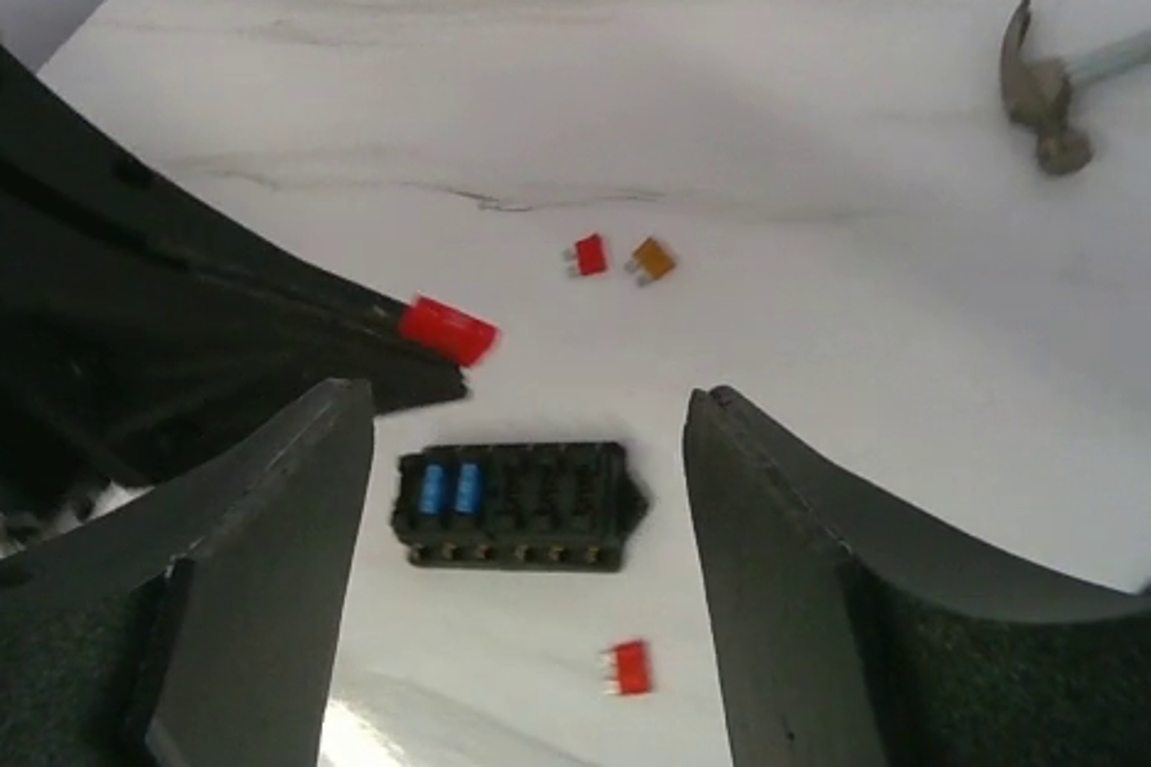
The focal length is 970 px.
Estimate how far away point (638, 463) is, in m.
0.402
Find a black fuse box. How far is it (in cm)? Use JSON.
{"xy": [515, 507], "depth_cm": 38.4}
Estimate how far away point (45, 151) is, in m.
0.192
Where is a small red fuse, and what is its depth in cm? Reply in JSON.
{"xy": [628, 662], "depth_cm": 37.0}
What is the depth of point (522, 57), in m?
0.518
